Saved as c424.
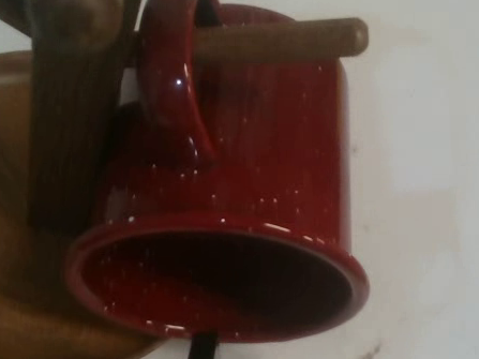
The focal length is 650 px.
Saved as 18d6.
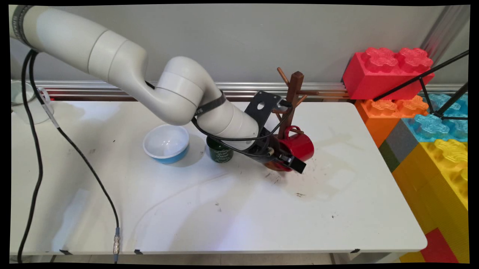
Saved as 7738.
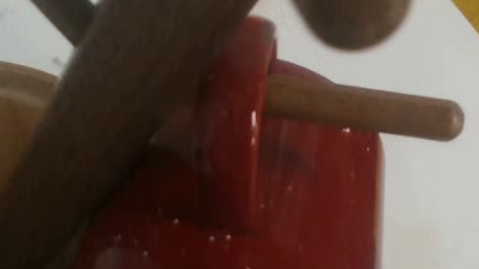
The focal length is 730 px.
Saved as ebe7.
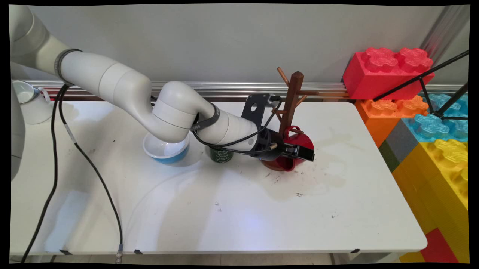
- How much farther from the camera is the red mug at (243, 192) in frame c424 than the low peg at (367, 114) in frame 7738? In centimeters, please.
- 2.4 centimeters
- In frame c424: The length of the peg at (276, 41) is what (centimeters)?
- 4.2 centimeters
